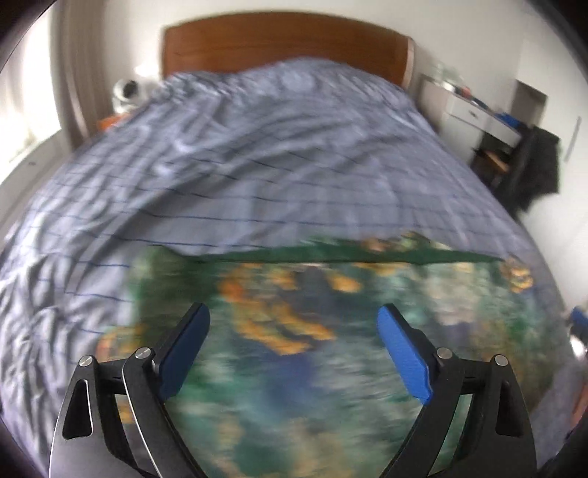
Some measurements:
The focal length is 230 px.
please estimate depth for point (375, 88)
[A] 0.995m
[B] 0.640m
[A]
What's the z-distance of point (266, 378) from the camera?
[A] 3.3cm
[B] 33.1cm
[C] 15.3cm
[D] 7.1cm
[C]
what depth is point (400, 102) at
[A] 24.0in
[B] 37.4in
[B]
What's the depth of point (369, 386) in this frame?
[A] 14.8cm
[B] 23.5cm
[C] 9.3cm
[A]
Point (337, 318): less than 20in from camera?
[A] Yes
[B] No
[A]
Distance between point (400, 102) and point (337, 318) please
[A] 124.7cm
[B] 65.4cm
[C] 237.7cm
[A]
